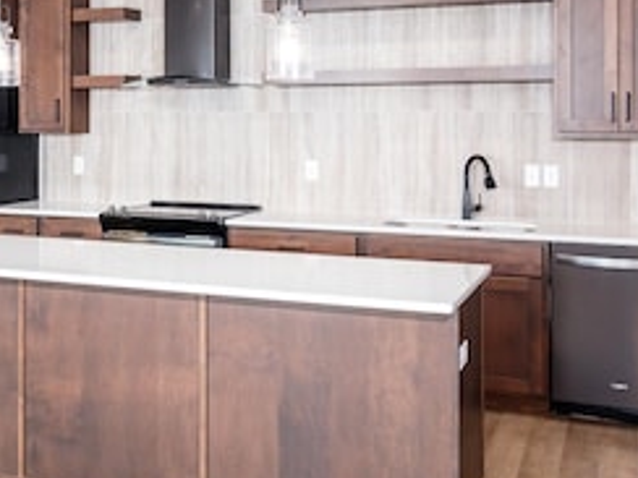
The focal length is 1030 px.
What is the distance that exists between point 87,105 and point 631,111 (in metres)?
3.08

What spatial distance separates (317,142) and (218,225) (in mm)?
878

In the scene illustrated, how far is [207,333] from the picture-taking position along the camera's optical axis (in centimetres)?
352

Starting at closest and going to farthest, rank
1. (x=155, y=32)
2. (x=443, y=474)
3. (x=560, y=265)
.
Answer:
1. (x=443, y=474)
2. (x=560, y=265)
3. (x=155, y=32)

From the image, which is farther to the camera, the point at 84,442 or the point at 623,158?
the point at 623,158

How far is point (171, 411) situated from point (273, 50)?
129 cm

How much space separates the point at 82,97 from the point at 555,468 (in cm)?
347

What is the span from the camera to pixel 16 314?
374 centimetres

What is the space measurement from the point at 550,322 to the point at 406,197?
44.4 inches

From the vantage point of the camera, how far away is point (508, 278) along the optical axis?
502 centimetres

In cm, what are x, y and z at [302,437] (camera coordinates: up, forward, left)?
(-65, 343, 6)

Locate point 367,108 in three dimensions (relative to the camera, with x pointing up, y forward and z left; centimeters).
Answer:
(72, 578, -25)

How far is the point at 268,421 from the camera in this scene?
3462 millimetres

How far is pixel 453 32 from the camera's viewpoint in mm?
5627

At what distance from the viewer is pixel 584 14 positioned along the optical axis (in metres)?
5.12

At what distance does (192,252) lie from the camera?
4070mm

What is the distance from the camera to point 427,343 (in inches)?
130

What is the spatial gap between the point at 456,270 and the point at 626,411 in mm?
1638

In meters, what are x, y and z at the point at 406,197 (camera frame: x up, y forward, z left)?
(0.23, 5.74, -0.46)

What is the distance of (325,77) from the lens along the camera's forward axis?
552 centimetres

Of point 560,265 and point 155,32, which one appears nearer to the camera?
point 560,265

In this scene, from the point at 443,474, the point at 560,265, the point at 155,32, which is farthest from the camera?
the point at 155,32

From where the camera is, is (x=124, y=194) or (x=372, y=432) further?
(x=124, y=194)
